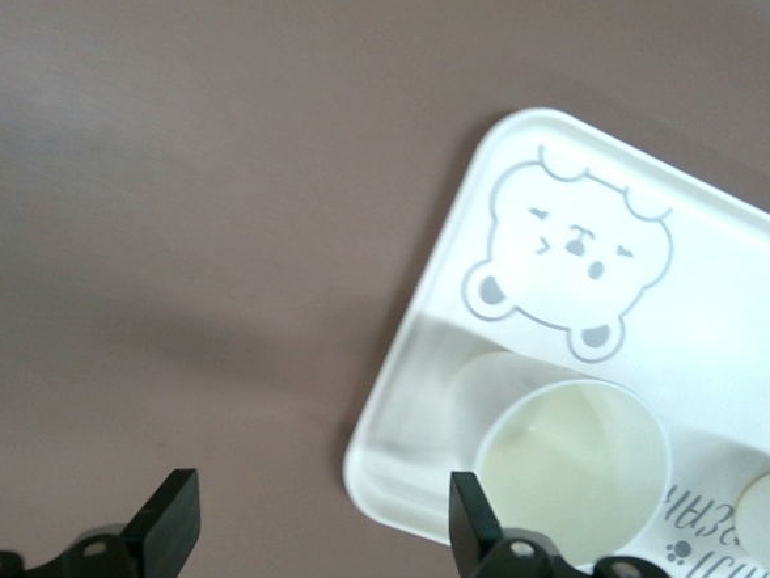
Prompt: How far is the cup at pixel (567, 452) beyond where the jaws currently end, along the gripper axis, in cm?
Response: 10.1

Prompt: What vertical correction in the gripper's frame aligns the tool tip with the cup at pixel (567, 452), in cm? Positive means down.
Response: +2.0

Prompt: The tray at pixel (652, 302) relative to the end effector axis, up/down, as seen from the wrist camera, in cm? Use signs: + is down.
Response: -5.9

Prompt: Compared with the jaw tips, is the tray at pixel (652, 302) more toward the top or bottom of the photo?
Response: top

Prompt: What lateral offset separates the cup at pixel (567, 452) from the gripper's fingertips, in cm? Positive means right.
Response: +12.2

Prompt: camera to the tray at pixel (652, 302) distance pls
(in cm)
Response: 26.4

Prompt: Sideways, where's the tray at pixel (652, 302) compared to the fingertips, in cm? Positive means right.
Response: +16.6

